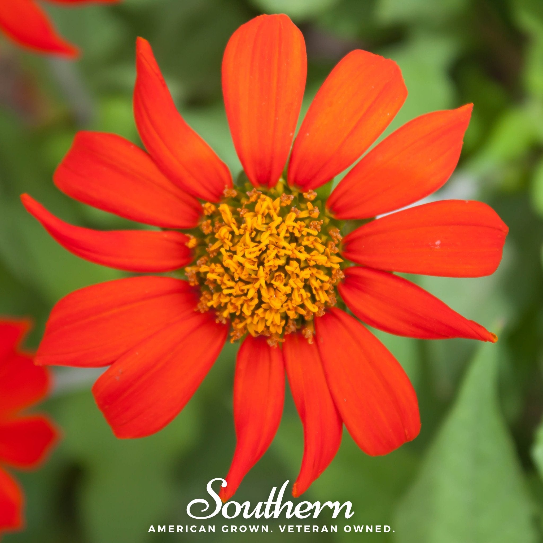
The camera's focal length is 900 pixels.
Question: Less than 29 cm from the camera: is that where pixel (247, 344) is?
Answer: yes

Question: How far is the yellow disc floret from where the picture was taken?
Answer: 13.6 cm

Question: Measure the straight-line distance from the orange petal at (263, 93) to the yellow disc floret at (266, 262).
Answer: 2.5 cm

